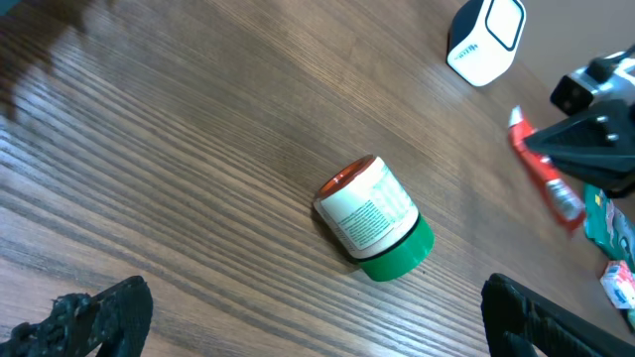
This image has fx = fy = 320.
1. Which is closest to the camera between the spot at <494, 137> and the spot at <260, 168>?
spot at <260, 168>
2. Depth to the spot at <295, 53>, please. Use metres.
0.325
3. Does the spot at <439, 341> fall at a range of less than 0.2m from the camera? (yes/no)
no
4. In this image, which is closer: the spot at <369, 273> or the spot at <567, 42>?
spot at <369, 273>
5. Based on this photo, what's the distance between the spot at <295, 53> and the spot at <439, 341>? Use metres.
0.317
